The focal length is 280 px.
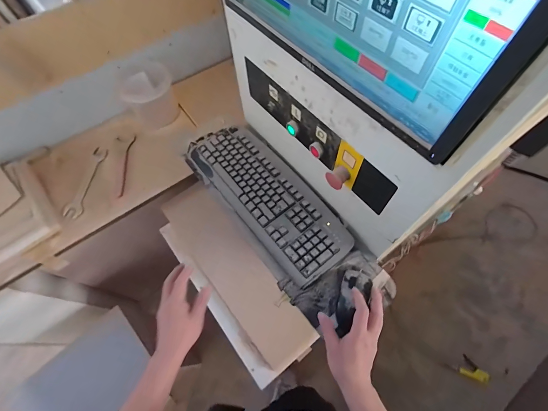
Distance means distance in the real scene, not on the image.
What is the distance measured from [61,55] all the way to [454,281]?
1832 millimetres

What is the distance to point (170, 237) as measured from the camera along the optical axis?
2.852 ft

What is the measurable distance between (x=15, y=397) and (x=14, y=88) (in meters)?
1.255

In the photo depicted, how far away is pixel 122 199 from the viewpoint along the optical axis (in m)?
0.851

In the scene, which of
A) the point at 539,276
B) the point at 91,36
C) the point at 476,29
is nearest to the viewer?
the point at 476,29

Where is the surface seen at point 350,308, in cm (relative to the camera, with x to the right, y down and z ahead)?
(14.2, 19.2, 51.4)

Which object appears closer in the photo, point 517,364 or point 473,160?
point 473,160

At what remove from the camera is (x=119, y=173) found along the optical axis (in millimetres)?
908

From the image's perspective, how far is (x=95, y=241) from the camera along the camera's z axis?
1.005 meters

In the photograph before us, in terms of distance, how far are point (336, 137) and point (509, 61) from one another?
0.879 ft

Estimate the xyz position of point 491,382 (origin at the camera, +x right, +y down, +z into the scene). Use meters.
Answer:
(0.946, 0.769, 1.201)

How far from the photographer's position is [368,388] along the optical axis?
1.439ft

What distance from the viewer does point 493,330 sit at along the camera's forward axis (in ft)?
4.398

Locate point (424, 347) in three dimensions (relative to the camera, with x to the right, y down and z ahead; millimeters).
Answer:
(748, 706, 1377)

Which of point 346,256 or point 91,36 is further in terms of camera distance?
point 91,36

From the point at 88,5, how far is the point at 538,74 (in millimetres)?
1006

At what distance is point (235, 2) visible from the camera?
45.8 cm

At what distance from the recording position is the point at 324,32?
1.129ft

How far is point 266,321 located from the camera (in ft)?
2.411

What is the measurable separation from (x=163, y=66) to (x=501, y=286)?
71.12 inches

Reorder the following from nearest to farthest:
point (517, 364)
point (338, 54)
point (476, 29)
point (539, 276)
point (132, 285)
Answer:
point (476, 29) < point (338, 54) < point (132, 285) < point (517, 364) < point (539, 276)

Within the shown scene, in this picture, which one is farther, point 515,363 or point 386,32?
point 515,363

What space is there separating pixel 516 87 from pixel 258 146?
53.8 centimetres
